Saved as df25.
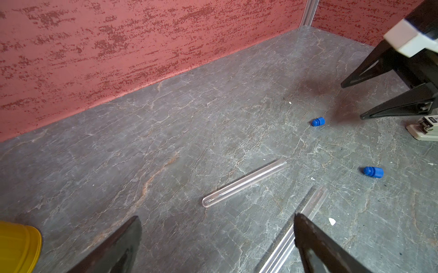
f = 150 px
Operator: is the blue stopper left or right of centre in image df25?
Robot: right
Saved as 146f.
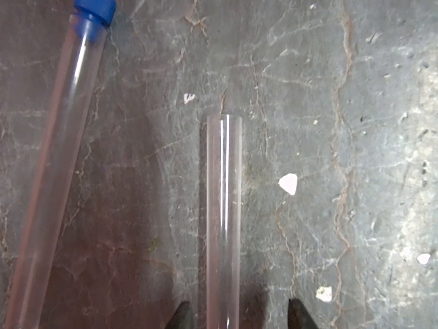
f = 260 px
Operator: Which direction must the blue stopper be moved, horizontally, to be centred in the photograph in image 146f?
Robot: right
